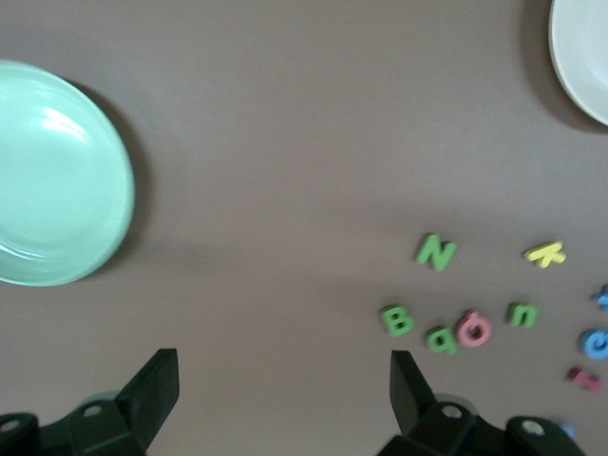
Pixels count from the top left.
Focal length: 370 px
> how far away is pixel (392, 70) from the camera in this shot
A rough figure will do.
Pixel (392, 70) sits about 34 cm away.
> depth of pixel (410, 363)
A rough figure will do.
Depth: 14 cm.
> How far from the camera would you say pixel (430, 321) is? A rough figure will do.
39 cm, roughly.
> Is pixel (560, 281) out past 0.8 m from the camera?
No.
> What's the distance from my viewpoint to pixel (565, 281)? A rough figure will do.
It's 38 cm away.
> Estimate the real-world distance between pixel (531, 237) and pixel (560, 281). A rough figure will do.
About 6 cm apart.
